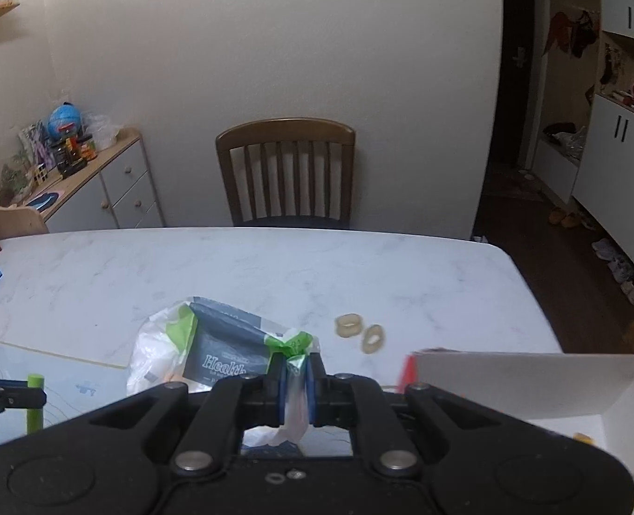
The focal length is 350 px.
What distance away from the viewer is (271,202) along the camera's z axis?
125.4cm

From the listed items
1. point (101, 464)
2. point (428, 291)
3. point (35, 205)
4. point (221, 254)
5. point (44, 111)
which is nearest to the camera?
point (101, 464)

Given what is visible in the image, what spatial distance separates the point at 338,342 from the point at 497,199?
7.777ft

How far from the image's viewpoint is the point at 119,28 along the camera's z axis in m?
0.877

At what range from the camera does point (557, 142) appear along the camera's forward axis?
218.0cm

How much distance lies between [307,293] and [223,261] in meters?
0.154

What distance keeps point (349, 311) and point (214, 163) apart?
0.983 m

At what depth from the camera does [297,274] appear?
50.7 cm

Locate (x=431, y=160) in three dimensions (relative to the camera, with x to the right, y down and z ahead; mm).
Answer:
(423, -362, 1205)

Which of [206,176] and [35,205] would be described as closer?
[35,205]

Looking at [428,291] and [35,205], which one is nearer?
[428,291]

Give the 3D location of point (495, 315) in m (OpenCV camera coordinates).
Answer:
(0.248, 0.076, 0.431)

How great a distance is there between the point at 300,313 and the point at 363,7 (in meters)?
0.987

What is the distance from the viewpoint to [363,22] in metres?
0.917

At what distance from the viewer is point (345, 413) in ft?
0.303

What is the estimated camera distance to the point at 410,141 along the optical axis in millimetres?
1166

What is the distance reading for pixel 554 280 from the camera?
1.605 meters
